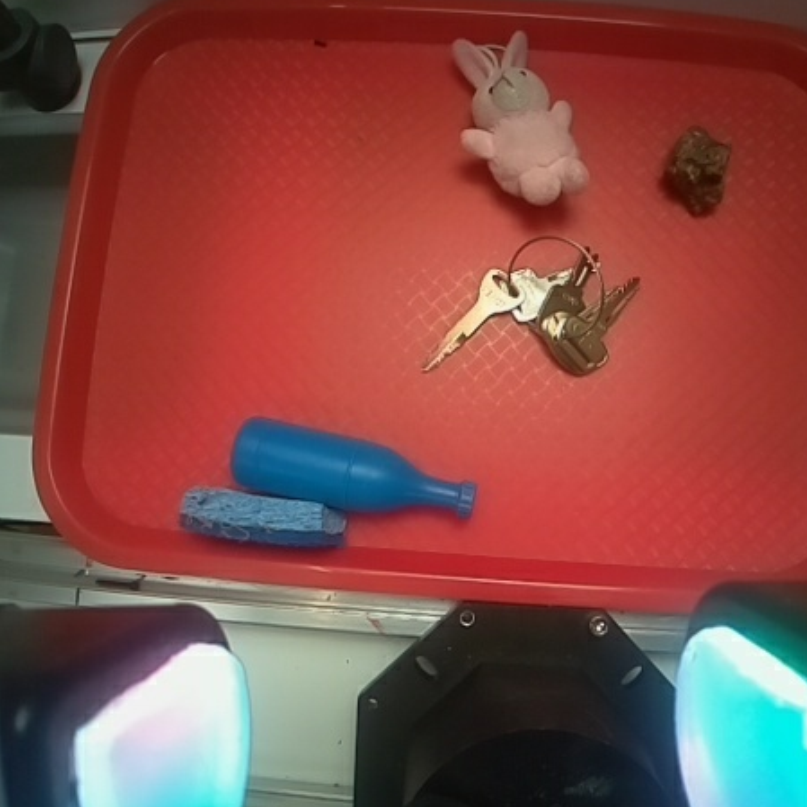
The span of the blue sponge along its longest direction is 7.9 cm.
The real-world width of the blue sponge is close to 2.2 cm.
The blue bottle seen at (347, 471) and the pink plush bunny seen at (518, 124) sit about 18.9 cm from each other.
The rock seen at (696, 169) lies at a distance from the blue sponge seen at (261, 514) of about 27.5 cm.
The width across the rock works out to 3.3 cm.
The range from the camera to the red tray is 31.2 cm.
